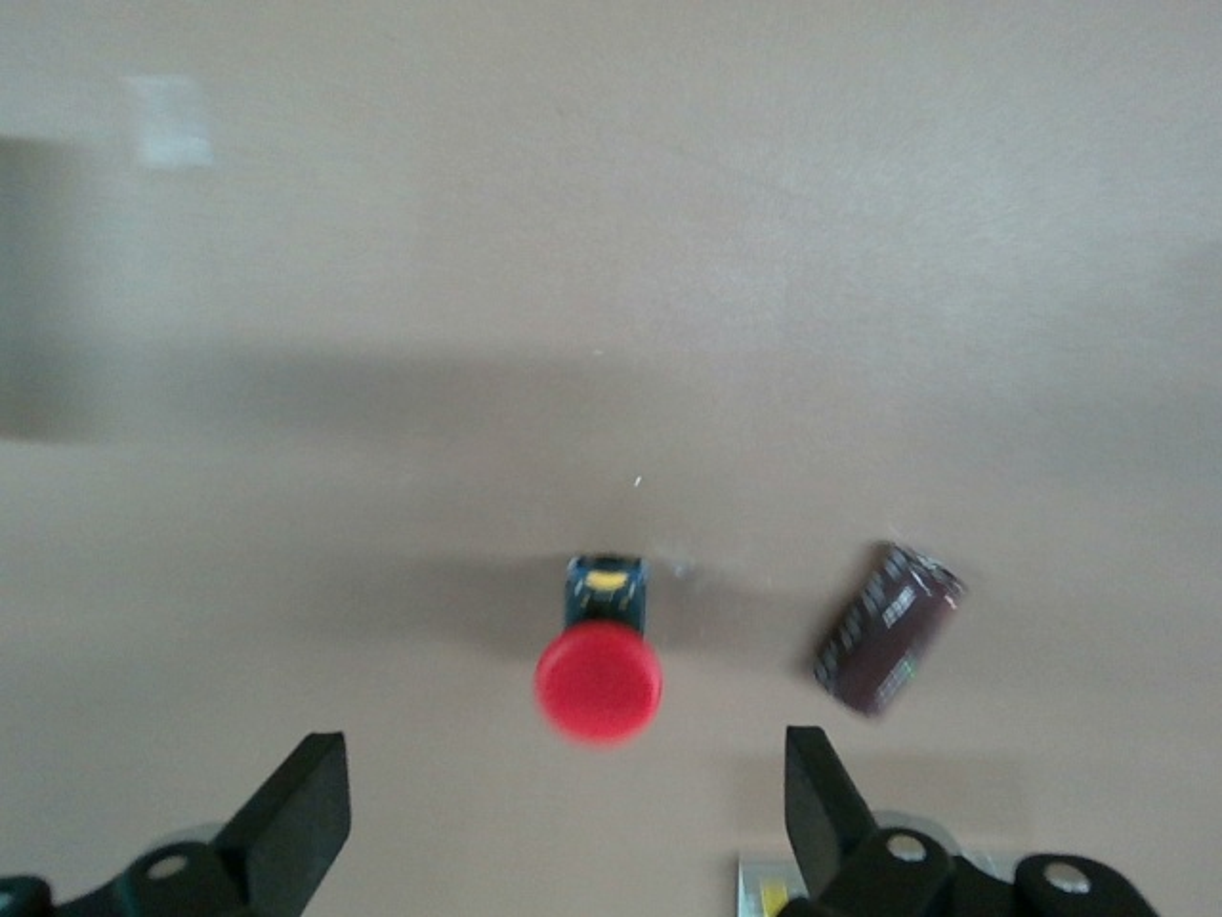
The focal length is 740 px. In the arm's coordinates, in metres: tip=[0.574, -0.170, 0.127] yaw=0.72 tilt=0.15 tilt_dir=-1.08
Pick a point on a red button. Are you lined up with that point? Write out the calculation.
Red button: pixel (600, 673)
Spot straight below the gripper: (595, 587)
Offset right in the image ≈ 0.003 m
Offset up in the image ≈ -0.015 m
Image right, in the arm's axes = (cos(yaw), sin(yaw)) = (cos(0.72), sin(0.72)) = (0.752, 0.659)
Image up, in the arm's axes = (-sin(yaw), cos(yaw)) = (-0.659, 0.752)
Move = offset right × image right + offset up × image up = 0.003 × (0.752, 0.659) + (-0.015) × (-0.659, 0.752) = (0.012, -0.009) m
Goal = tip + move = (0.574, -0.170) + (0.012, -0.009) = (0.586, -0.179) m
Length of the move = √(0.012² + (-0.009)²) = 0.015 m
Lined up (within 0.02 m)? 0.015 < 0.02, so yes
